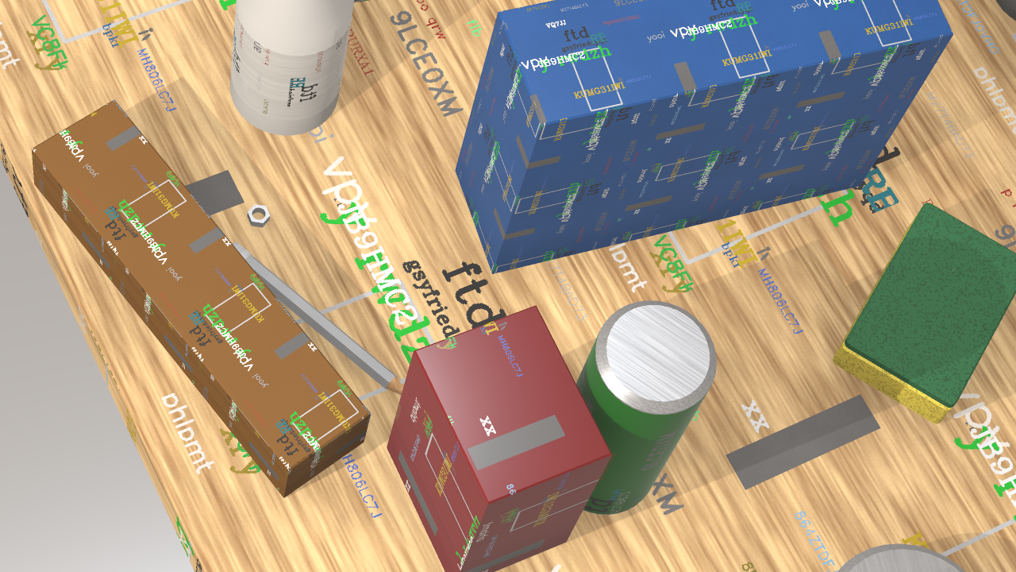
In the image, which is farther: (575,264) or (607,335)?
(575,264)

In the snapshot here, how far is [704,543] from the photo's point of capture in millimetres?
1074

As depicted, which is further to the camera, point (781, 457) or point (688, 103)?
point (781, 457)

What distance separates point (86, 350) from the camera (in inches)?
69.52

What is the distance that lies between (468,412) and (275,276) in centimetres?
17.4

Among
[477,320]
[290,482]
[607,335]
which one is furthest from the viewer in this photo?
[477,320]

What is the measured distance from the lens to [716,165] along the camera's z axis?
3.563ft

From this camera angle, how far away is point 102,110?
1082mm

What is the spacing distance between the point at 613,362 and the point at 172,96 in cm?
30.5

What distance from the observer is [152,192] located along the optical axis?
1.068 metres

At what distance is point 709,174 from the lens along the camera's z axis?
1093 mm

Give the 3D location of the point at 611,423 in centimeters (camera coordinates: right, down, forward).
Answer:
(4.5, 5.9, 97.7)

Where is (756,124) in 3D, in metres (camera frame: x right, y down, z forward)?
(0.116, -0.076, 1.058)

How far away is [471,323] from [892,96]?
231 mm

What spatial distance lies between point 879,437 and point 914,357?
44mm

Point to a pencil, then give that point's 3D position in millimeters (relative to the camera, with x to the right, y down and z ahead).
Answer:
(323, 325), at (-88, 19, 1083)

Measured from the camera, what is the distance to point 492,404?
962mm

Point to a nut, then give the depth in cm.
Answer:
[259,210], 111.1 cm

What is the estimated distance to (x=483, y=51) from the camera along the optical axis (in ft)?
3.849
